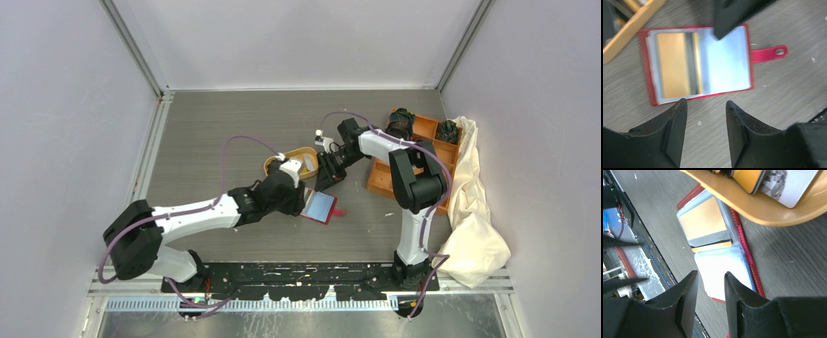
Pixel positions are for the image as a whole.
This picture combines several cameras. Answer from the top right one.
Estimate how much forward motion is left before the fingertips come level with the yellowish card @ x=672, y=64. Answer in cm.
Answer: 6.8
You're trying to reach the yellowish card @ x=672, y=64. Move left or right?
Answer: left
